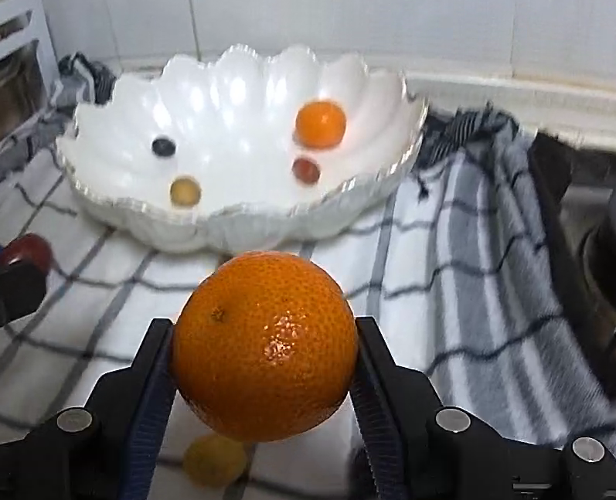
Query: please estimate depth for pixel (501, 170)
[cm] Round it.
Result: 32 centimetres.
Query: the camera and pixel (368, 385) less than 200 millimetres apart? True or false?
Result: True.
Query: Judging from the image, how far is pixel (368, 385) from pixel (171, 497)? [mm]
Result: Straight line: 146 millimetres.
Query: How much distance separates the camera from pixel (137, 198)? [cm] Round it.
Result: About 35 centimetres.
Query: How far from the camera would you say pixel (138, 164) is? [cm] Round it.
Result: Roughly 38 centimetres from the viewpoint.
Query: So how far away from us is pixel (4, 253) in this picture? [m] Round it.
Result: Around 0.14 metres.
